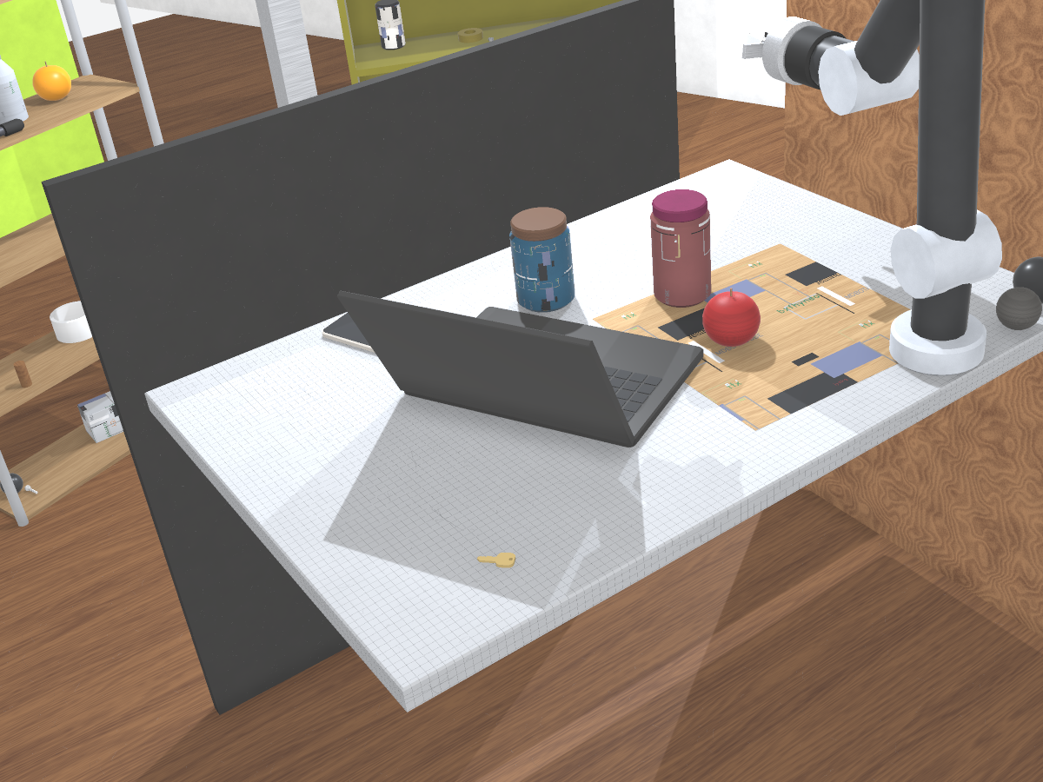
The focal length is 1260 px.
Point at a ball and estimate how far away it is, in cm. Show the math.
Location: (1019, 308)
Endpoints: (1019, 287), (1019, 329)
Size in the image = 329 - 287 = 42 px
True size ≈ 4.9 cm
Depth = focal length * true size / size in the image = 1260 * 4.9 / 42 = 147.0 cm
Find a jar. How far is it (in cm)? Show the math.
Location: (541, 259)
Endpoints: (536, 207), (548, 311)
Size in the image = sqrt((548 - 536)^2 + (311 - 207)^2) = 105 px
True size ≈ 13.2 cm
Depth = focal length * true size / size in the image = 1260 * 13.2 / 105 = 158.4 cm
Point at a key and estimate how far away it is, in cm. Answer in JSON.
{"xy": [500, 559], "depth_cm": 122.9}
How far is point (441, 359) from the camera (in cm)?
137.4
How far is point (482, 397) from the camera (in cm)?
141.5
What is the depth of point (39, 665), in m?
2.17
